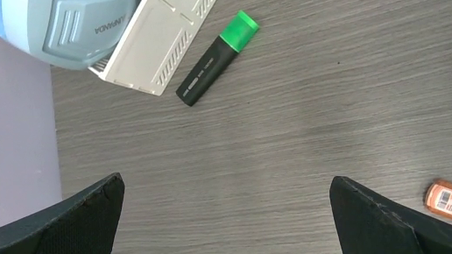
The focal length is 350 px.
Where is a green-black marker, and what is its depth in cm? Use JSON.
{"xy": [217, 58], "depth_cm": 33.4}
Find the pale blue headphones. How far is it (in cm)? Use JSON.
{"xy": [62, 5], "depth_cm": 22.4}
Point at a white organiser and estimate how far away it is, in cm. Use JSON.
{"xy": [176, 5], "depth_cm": 31.0}
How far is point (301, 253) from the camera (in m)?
0.314
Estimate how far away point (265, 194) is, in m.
0.327
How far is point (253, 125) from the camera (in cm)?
33.4
